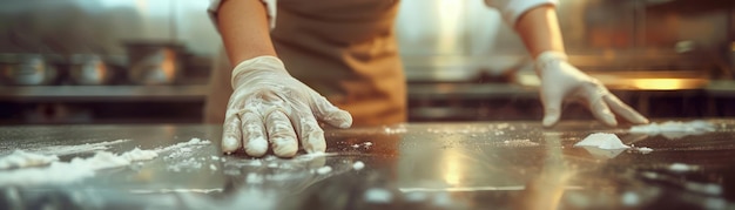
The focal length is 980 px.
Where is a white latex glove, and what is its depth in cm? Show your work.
Position in the image: (276, 112)
Edge pixels: (230, 99), (348, 127)
Apparent size = √((348 - 230)² + (127 - 99)²) = 121 px
Real size ≈ 15.6 cm
Depth = focal length × real size / apparent size = 980 × 15.6 / 121 = 126.3 cm
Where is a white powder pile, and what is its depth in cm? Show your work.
Position in the image: (674, 127)
Edge pixels: (631, 129), (714, 126)
Apparent size = √((714 - 631)² + (129 - 126)²) = 83 px
Real size ≈ 12.9 cm
Depth = focal length × real size / apparent size = 980 × 12.9 / 83 = 152.3 cm
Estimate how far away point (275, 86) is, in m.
1.31
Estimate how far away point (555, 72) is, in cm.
163.3
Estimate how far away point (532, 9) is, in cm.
172.5
